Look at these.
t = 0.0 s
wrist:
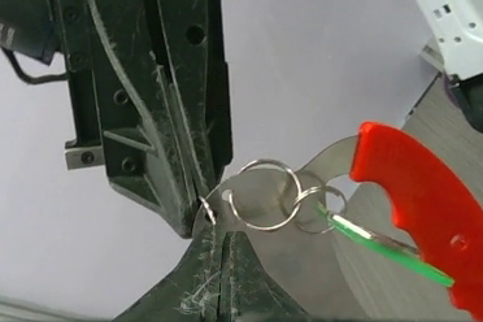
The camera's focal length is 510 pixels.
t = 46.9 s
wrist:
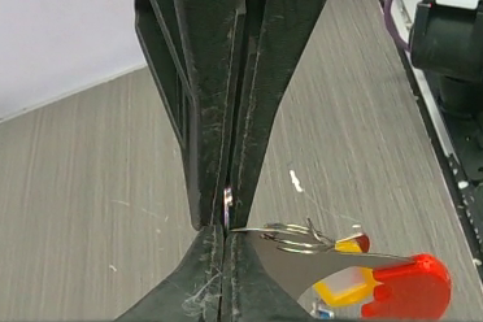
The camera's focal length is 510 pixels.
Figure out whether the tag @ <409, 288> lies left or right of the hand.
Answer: right
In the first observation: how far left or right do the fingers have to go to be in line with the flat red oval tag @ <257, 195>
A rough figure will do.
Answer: right 12 millimetres
